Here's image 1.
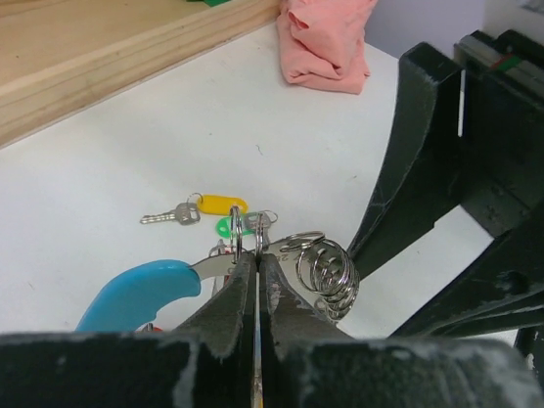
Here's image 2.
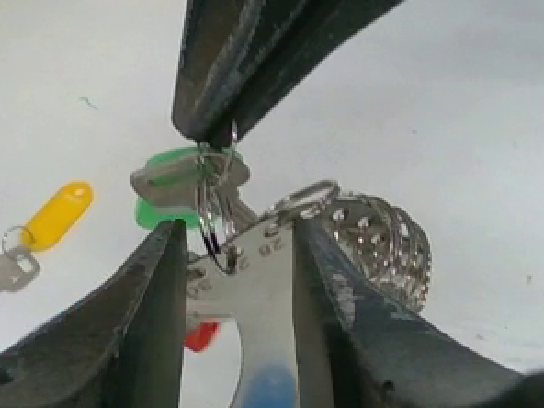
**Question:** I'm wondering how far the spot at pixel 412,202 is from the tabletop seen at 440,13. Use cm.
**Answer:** approximately 15.7cm

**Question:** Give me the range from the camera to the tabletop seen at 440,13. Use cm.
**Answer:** approximately 46.1cm

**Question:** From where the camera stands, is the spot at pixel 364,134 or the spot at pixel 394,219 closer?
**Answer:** the spot at pixel 394,219

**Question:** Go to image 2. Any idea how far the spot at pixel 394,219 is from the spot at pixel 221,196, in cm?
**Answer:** approximately 5.0cm

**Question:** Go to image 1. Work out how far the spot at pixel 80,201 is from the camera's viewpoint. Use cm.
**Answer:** approximately 33.9cm

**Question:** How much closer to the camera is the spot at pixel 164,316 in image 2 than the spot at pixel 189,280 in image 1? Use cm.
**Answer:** 4.2cm

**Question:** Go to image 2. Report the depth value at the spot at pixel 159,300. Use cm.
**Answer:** approximately 10.5cm

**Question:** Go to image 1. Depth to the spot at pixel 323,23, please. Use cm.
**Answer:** approximately 52.1cm

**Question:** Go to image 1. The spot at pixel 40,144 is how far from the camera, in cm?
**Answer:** approximately 37.4cm

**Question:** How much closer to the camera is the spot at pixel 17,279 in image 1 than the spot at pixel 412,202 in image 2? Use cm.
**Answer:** 8.9cm

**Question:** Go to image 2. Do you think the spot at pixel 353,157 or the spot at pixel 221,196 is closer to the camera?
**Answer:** the spot at pixel 221,196

